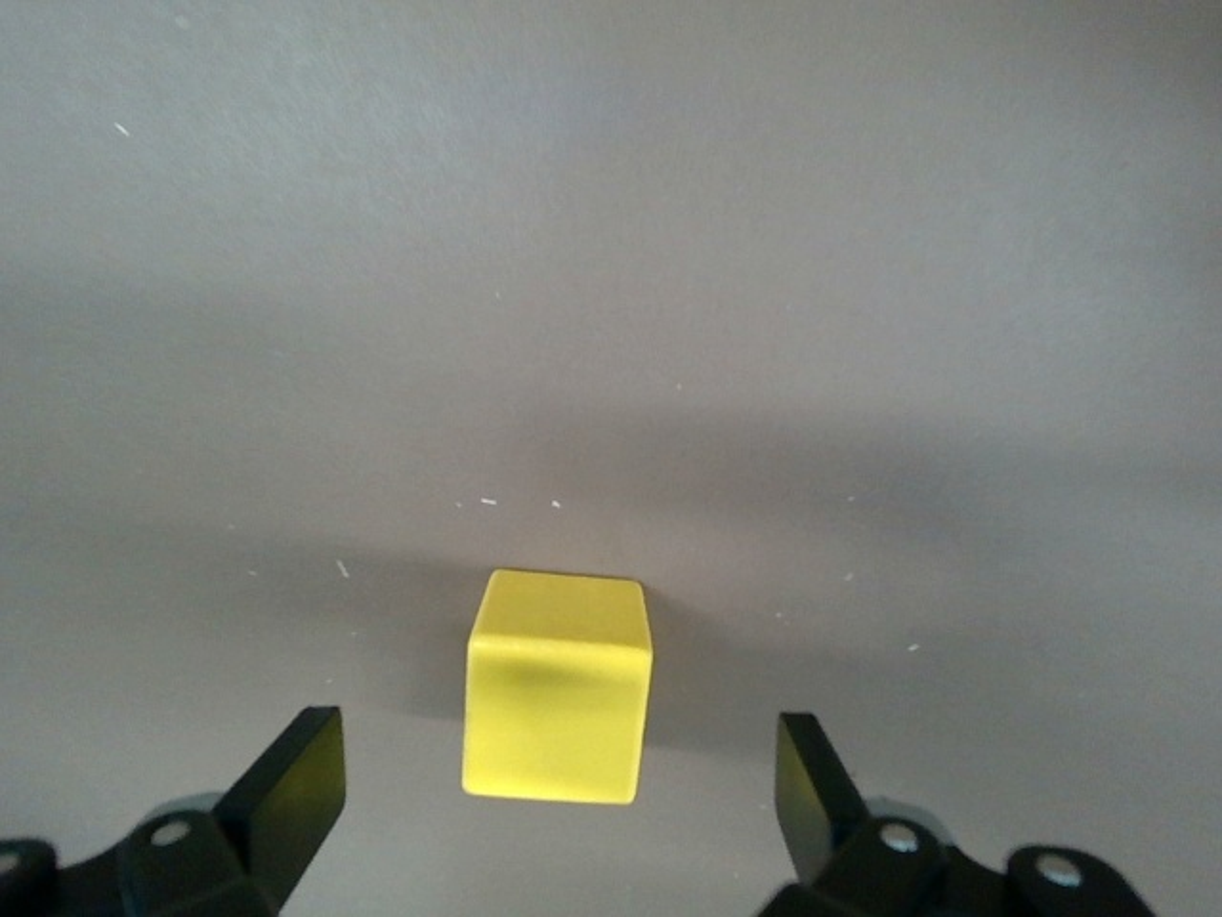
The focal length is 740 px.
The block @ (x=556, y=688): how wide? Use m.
roughly 0.050 m
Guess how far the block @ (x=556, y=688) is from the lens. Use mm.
roughly 201 mm
